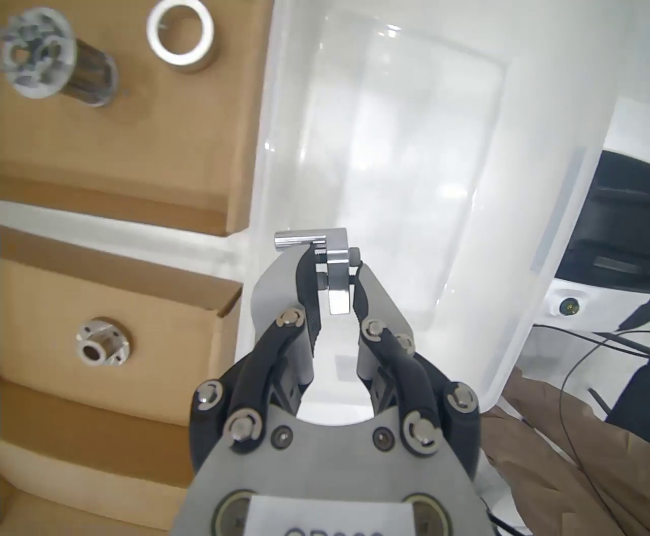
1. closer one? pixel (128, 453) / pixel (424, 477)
pixel (424, 477)
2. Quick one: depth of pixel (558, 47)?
roughly 0.185 m
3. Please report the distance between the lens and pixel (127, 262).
roughly 0.220 m
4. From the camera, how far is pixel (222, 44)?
roughly 0.180 m
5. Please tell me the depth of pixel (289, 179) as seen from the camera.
roughly 0.217 m
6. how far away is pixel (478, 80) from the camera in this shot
roughly 0.200 m
